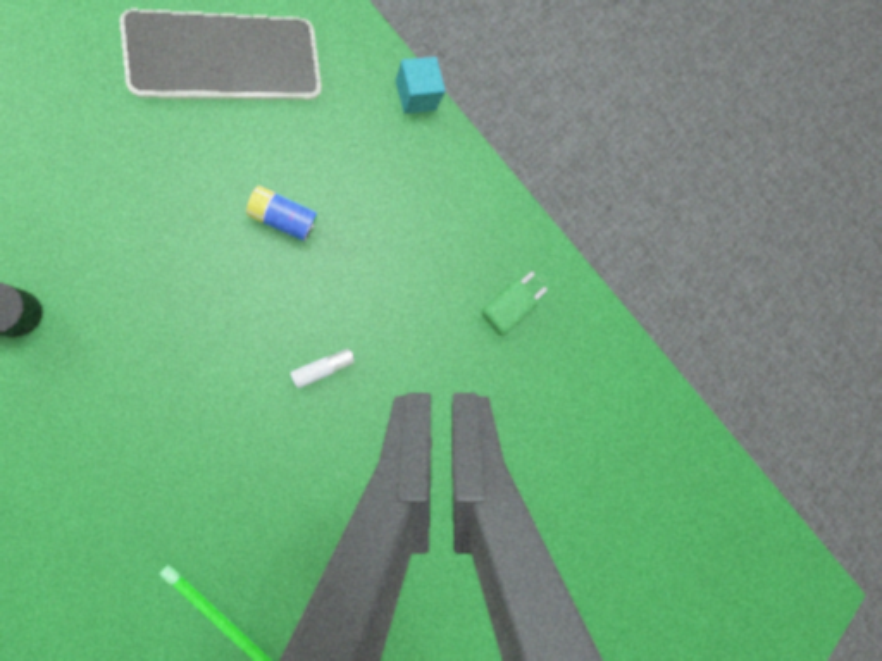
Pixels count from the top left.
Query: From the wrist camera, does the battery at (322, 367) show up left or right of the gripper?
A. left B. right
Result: A
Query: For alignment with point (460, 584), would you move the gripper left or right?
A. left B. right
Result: B
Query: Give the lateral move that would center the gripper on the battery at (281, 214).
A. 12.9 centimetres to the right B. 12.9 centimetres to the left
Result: B
